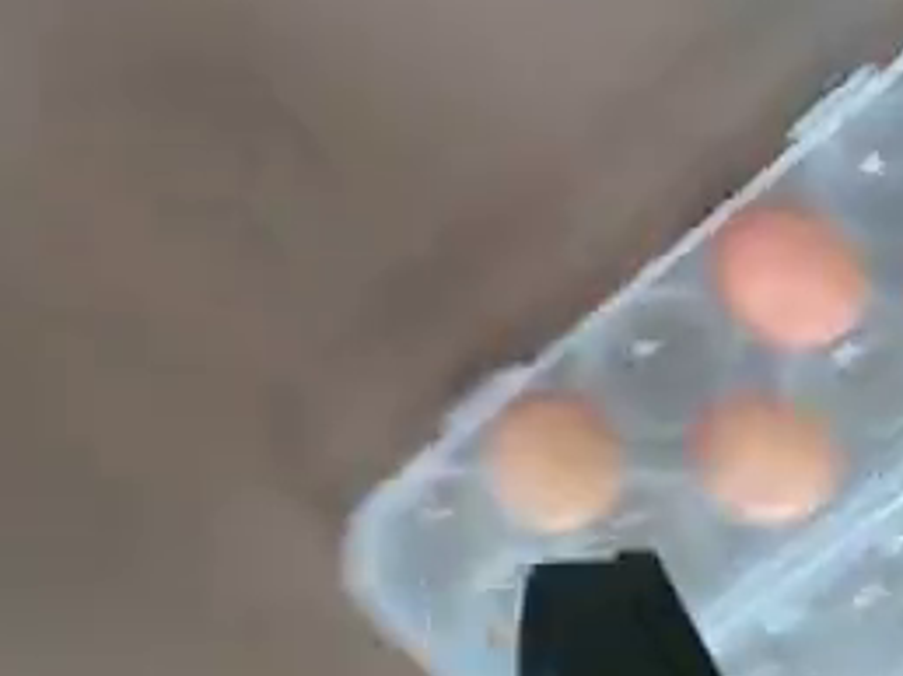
1. how wide would u say the orange-brown egg seen at <554, 460> is
Use cm.
4.4
